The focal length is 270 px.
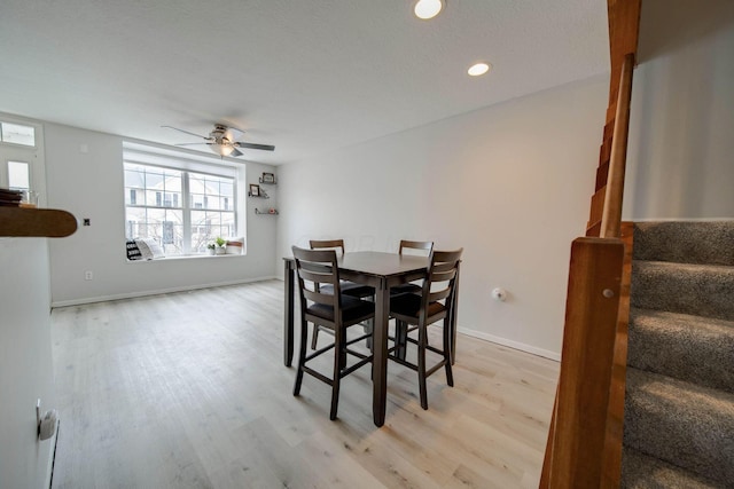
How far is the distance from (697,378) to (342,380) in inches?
72.2

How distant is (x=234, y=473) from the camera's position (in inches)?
50.0

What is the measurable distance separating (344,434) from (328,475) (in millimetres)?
259

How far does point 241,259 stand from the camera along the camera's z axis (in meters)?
5.23

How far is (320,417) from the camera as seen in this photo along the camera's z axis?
64.6 inches

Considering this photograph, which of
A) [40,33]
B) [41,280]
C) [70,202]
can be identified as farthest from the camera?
[70,202]

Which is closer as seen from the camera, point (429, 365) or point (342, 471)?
point (342, 471)

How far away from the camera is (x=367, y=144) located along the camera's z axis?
3.84 meters

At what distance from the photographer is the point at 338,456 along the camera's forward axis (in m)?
1.37

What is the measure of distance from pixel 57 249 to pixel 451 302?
4842mm

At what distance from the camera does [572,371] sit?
2.15ft

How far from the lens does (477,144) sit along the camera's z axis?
2.80 m

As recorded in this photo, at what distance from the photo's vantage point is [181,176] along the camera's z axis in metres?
4.78

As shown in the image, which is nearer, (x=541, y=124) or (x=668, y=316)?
(x=668, y=316)

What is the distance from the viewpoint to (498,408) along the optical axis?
1.75 metres

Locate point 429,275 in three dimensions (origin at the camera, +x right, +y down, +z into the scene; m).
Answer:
(0.38, 0.19, 1.64)

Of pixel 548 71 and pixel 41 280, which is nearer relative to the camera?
pixel 41 280

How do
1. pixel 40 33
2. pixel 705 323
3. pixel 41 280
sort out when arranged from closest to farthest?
pixel 705 323 → pixel 41 280 → pixel 40 33

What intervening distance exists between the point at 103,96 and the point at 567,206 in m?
4.40

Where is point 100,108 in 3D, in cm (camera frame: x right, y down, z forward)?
(-285, -146, 291)

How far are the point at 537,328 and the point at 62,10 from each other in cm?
403

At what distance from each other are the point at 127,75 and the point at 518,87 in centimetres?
328

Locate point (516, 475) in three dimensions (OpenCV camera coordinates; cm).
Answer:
(70, 109, 128)
